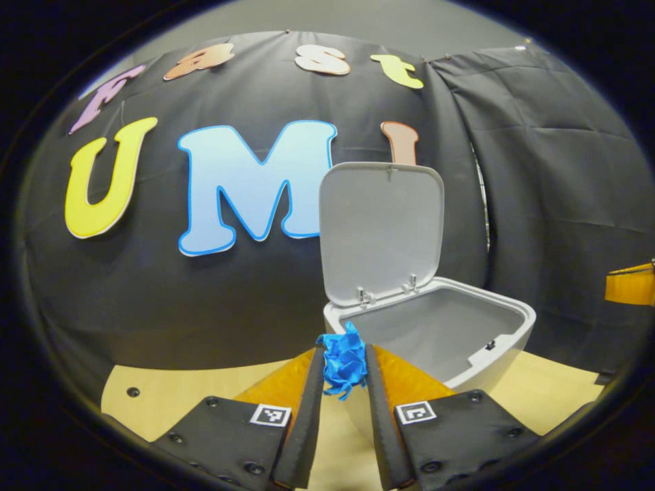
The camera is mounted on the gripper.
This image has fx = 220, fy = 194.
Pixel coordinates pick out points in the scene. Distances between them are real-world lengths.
range the spot at column 177, row 269 to the spot at column 305, row 122 ... 20 inches.
farther from camera (the spot at column 372, row 91 vs the spot at column 213, row 327) ... The spot at column 372, row 91.
the spot at column 372, row 91 to the spot at column 295, row 253 straight line ... 25 inches.
Euclidean distance the spot at column 213, row 327 to the spot at column 406, row 116 ... 37 inches.
the spot at column 295, row 253 range from camera ... 21 inches.
the spot at column 305, row 122 camera range ... 19 inches.
